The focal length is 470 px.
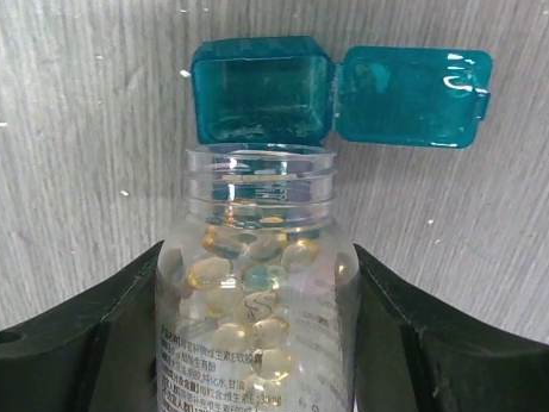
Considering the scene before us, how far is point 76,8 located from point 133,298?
3.40 inches

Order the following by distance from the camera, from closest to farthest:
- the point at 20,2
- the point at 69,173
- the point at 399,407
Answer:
the point at 399,407, the point at 20,2, the point at 69,173

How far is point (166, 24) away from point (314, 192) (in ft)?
0.241

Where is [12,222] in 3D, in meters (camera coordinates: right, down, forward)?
(-0.095, 0.006, 0.167)

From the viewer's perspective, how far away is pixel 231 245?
0.096 metres

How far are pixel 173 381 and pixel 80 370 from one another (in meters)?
0.033

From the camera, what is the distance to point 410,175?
0.177 metres

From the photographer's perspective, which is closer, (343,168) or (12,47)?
(12,47)

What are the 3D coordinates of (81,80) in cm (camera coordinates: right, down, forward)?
(-6.0, -3.9, 14.2)

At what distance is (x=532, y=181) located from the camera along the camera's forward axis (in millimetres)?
186

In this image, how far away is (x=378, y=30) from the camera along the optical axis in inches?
5.69

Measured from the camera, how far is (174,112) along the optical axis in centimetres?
15.2

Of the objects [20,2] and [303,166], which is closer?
[303,166]

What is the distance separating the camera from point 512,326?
238 mm

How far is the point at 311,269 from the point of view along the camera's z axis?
98mm

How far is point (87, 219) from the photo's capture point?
0.170 metres

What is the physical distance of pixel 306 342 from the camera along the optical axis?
0.097m

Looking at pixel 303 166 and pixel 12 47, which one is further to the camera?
pixel 12 47

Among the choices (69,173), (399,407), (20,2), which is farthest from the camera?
(69,173)

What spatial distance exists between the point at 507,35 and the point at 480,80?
41 millimetres

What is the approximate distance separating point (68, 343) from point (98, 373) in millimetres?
13

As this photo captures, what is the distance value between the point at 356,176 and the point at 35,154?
11.3cm

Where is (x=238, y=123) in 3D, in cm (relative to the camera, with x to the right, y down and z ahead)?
(-1.0, -2.4, 13.3)
